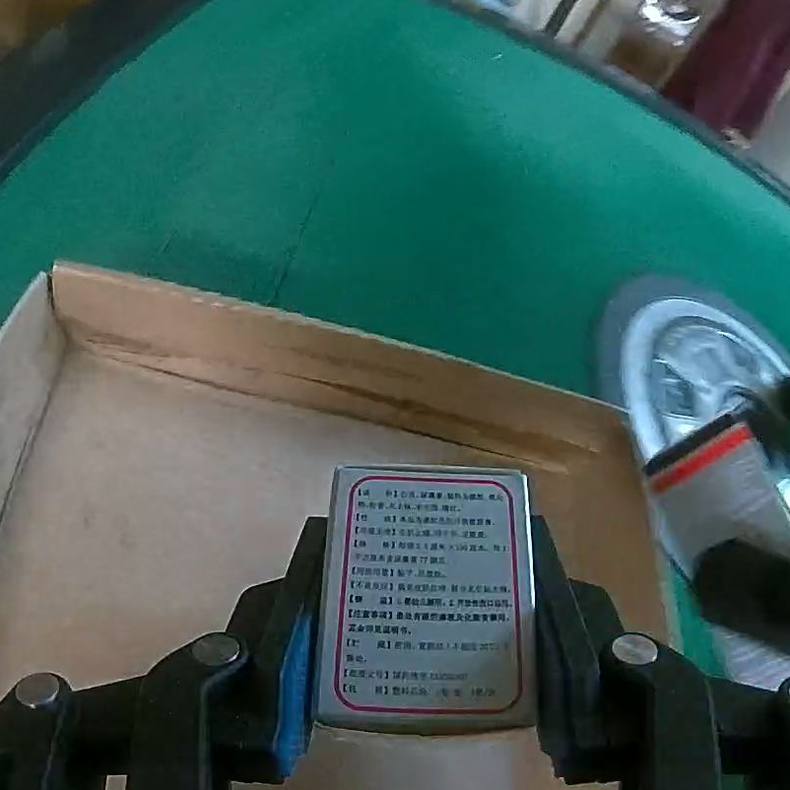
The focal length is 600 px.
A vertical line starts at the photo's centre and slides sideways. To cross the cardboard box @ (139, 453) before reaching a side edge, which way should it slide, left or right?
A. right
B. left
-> B.
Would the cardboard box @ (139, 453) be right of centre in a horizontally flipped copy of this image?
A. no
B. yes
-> B.
